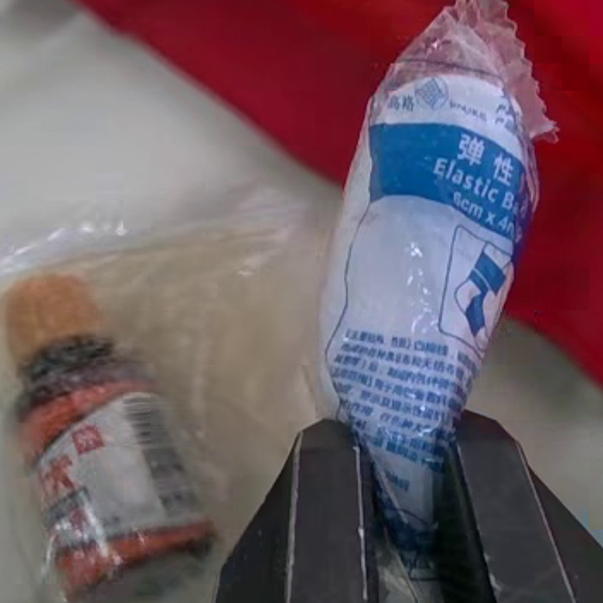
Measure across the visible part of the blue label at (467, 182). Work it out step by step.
Actual size ≈ 2.2 cm
Endpoints: (370, 147), (530, 205)
Size in the image = √((530 − 370)² + (205 − 147)²) = 170 px
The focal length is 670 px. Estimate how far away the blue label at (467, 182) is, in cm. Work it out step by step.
Distance from the camera = focal length × actual size / size in the image = 670 × 2.2 / 170 = 8.7 cm
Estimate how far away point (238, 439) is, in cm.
13.1
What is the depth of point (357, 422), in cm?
8.1
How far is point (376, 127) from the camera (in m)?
0.09
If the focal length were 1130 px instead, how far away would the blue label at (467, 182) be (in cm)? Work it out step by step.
Distance from the camera = focal length × actual size / size in the image = 1130 × 2.2 / 170 = 14.6 cm
